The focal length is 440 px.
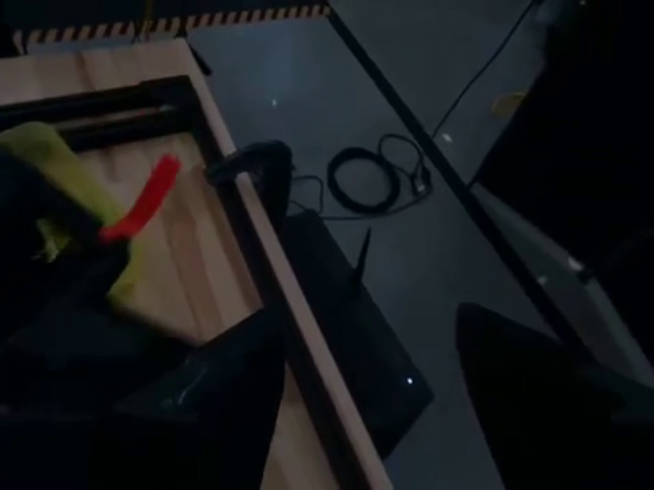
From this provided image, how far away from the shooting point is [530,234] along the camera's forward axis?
163.3 centimetres

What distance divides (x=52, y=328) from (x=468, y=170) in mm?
1789

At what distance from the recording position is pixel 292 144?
1.713 m

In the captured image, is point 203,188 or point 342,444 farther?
point 203,188

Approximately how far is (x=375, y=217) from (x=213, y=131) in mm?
1086

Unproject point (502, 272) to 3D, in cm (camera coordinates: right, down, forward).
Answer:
(61.0, 9.8, 152.7)

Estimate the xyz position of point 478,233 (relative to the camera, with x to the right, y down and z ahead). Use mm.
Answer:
(557, -42, 1611)

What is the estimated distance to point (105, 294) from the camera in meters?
0.194

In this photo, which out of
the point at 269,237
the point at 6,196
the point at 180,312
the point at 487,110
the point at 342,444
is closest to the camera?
the point at 6,196

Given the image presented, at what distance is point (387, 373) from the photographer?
0.760 meters

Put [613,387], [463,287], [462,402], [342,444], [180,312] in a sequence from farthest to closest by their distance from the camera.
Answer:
[463,287] → [462,402] → [180,312] → [342,444] → [613,387]

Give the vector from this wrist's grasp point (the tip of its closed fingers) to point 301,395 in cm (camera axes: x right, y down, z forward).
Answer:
(-3.4, 11.7, 29.1)

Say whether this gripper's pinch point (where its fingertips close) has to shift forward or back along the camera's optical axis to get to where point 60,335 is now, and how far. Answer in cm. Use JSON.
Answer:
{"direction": "forward", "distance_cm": 6.0}

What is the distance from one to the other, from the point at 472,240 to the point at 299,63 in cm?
112.1

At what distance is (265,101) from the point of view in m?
1.831

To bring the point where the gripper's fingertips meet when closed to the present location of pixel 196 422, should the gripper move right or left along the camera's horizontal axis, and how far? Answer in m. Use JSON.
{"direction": "left", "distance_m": 0.028}

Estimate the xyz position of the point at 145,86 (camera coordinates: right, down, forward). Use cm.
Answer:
(-23.2, -20.3, 56.5)

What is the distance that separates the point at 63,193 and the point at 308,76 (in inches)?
75.32

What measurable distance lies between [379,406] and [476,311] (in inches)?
26.64

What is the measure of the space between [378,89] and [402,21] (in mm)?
626

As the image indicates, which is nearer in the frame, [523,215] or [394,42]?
[523,215]

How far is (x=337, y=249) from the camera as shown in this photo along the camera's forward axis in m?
0.884

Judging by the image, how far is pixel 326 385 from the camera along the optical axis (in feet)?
1.289

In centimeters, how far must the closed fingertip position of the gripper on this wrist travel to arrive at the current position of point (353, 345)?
68.4

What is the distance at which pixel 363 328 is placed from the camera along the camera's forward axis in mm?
793

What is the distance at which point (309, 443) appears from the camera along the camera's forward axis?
380 millimetres

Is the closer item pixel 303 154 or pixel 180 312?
pixel 180 312
